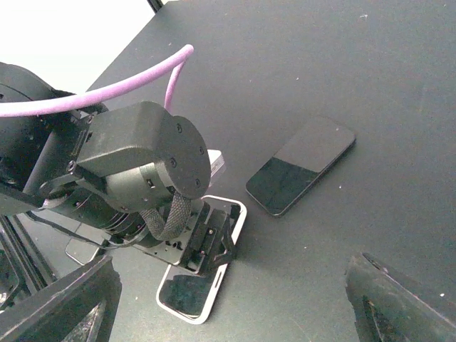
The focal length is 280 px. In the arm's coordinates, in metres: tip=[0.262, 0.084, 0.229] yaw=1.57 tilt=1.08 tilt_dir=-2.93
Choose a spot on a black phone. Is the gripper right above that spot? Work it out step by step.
Black phone: at (320, 142)
Spot straight below the gripper: (319, 325)
Error right in the picture: about 0.039 m
Error up in the picture: about 0.208 m
Picture right, in the arm's axes = (cos(yaw), sin(yaw)) = (cos(1.57), sin(1.57)) = (0.001, 1.000)
Picture up, in the arm's axes = (-sin(yaw), cos(yaw)) = (-1.000, 0.001)
Move = error right * picture right + error up * picture up = 0.039 * (0.001, 1.000) + 0.208 * (-1.000, 0.001) = (-0.208, 0.039) m
Goal = tip + move = (0.262, 0.084) + (-0.208, 0.039) = (0.054, 0.123) m
Length of the move = sqrt((-0.208)^2 + 0.039^2) = 0.212 m
Lined up (within 0.02 m)? 0.212 >= 0.02, so no
